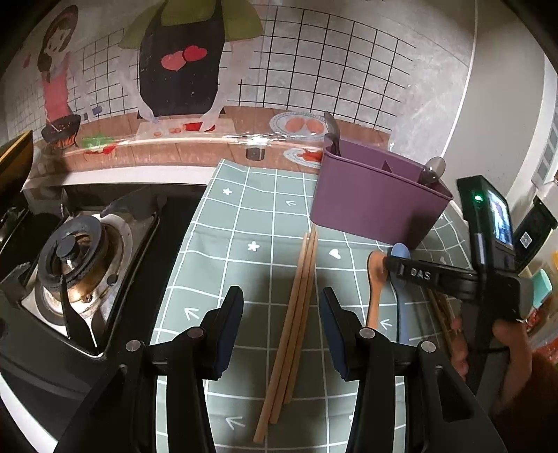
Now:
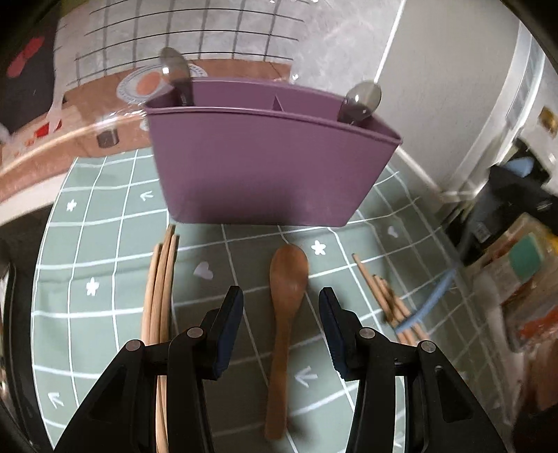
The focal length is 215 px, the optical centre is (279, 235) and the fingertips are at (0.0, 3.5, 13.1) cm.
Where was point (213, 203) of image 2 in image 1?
[343, 219]
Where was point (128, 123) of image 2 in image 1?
[275, 148]
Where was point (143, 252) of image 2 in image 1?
[293, 235]
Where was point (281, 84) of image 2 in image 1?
[387, 151]
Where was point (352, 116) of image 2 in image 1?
[427, 180]
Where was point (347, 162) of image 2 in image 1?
[421, 207]
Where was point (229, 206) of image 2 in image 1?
[353, 221]
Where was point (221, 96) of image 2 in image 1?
[354, 153]
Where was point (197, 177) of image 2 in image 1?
[342, 200]
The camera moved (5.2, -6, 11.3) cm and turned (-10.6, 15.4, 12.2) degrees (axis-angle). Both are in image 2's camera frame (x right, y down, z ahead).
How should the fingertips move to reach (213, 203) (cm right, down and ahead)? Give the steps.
Same point in image 1: (343, 219)
Lens distortion: too large to triangulate
Depth by eye: about 16.3 cm
Right of the camera: about -5.2 cm
Down from the camera: about -2.5 cm
From the fingertips = (right, down, depth) - fingertips = (-5.2, -2.5, 16.3) - (0.0, 3.5, 13.1) = (-5.2, -6.0, 3.2) cm
Is that point where the fingertips would close? no
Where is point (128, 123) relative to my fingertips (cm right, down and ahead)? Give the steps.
Same point in image 1: (275, 148)
Lens distortion: too large to triangulate
Depth by eye: about 19.2 cm
Right of the camera: about -19.1 cm
Down from the camera: about -14.2 cm
From the fingertips = (right, down, depth) - fingertips = (-19.1, -14.2, 19.2) - (0.0, 3.5, 13.1) = (-19.1, -17.7, 6.1) cm
Is that point where the fingertips would close? no
